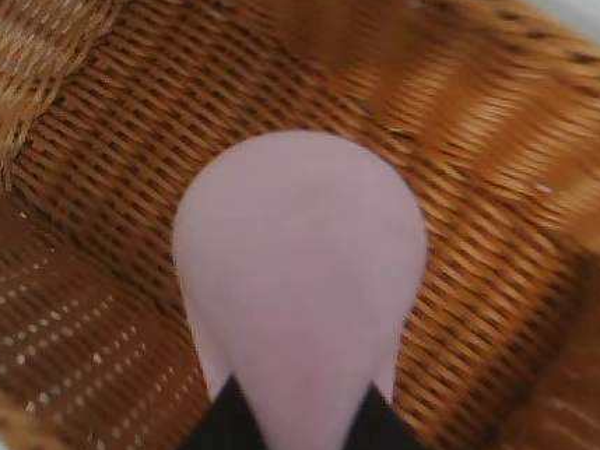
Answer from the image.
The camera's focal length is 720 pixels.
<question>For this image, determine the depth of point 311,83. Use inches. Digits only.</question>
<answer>10.5</answer>
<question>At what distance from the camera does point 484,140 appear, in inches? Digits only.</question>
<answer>9.4</answer>
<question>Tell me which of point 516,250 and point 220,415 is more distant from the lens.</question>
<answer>point 516,250</answer>
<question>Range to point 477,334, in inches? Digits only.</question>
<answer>10.2</answer>
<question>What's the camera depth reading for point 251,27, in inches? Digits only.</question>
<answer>10.6</answer>
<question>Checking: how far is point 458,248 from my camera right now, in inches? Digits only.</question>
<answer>10.2</answer>
